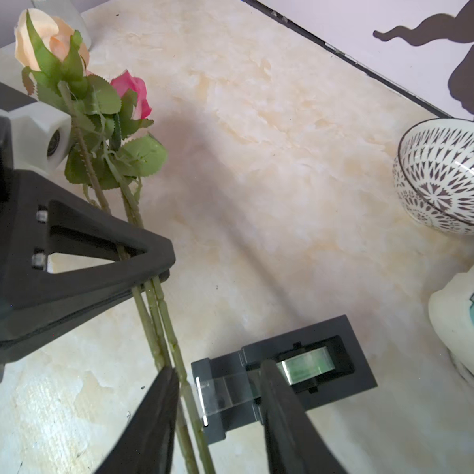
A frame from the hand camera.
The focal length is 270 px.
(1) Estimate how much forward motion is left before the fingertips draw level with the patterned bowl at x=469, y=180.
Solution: ~20.2 cm
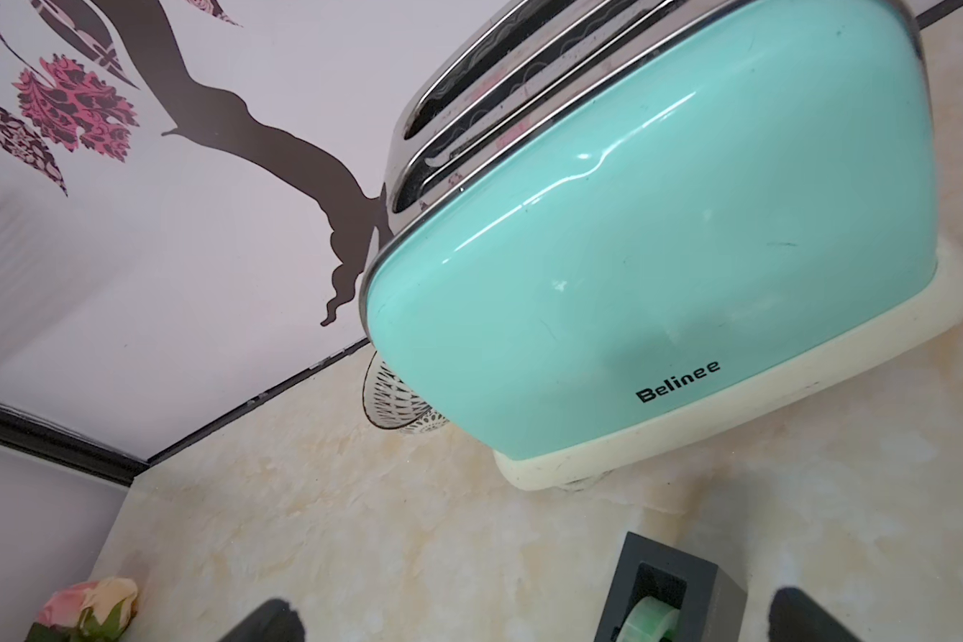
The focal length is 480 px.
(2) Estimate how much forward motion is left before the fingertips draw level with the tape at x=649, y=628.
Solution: ~6.6 cm
